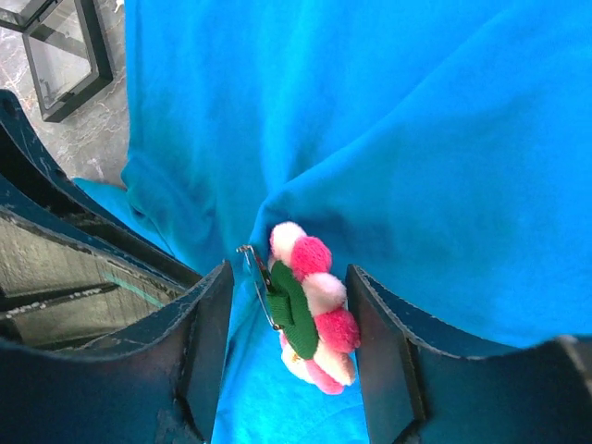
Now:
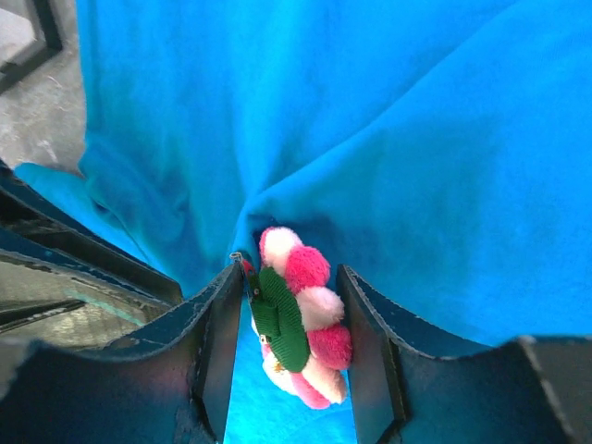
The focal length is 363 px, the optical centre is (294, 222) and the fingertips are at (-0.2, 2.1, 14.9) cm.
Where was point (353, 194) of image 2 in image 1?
[363, 191]
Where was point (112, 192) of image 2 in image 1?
[148, 199]
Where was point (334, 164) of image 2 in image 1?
[344, 162]
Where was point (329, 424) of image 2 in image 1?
[345, 419]
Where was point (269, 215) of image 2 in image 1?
[285, 212]
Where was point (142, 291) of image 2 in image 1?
[169, 279]
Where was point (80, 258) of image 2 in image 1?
[117, 246]
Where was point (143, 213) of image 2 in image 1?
[175, 216]
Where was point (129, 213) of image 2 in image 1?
[163, 217]
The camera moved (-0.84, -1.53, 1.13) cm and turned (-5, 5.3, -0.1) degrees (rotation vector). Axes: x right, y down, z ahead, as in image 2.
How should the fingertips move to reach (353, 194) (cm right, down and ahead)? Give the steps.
Match in image 1: (363, 191)
Lens distortion: small
Corrected for the turn = (363, 191) rotated by (5, -5.3, 0.1) degrees = (329, 159)
Shift in y = 159 − 194 = -35 px
Pixels from centre = 159 − 222 = -63 px
Depth = (focal length × move down − pixels from centre × move ahead) ÷ shift = (363 × (-1.53) − (-63) × 1.13) ÷ (-35) = (-555.39 − (-71.19)) ÷ (-35) = -484.2 ÷ (-35) = 13.8 cm
Right of the camera = (x − centre x) × depth ÷ focal length = (353 − 294) × 13.8 ÷ 363 = 2.2 cm
Down from the camera = (y − centre y) × depth ÷ focal length = (194 − 222) × 13.8 ÷ 363 = -1.1 cm
Offset = (right, down, depth) − fingertips = (2.2, -1.1, 13.8) − (-0.2, 2.1, 14.9) = (2.4, -3.2, -1.1) cm
Between the fingers? no
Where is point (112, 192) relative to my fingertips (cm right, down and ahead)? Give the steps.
Match in image 1: (148, 199)
Lens distortion: small
Corrected for the turn = (148, 199) rotated by (5, -5.3, 0.1) degrees = (106, 165)
Shift in y = 165 − 192 = -27 px
Pixels from centre = 165 − 222 = -57 px
Depth = (focal length × move down − pixels from centre × move ahead) ÷ shift = (363 × (-1.53) − (-57) × 1.13) ÷ (-27) = (-555.39 − (-64.41)) ÷ (-27) = -490.98 ÷ (-27) = 18.2 cm
Right of the camera = (x − centre x) × depth ÷ focal length = (112 − 294) × 18.2 ÷ 363 = -9.1 cm
Down from the camera = (y − centre y) × depth ÷ focal length = (192 − 222) × 18.2 ÷ 363 = -1.5 cm
Offset = (right, down, depth) − fingertips = (-9.1, -1.5, 18.2) − (-0.2, 2.1, 14.9) = (-8.9, -3.6, 3.3) cm
Between the fingers? no
